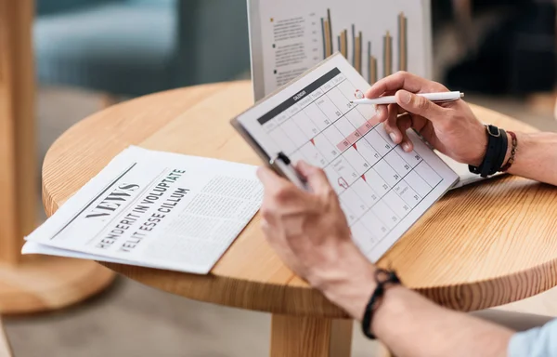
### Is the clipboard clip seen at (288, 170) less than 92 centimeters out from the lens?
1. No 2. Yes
1

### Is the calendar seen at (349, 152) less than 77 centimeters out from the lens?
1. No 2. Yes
1

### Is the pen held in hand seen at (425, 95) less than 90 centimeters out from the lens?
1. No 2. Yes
1

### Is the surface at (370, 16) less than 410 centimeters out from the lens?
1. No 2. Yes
2

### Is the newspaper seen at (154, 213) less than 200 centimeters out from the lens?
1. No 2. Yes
2

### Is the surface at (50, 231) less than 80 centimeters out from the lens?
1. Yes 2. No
2

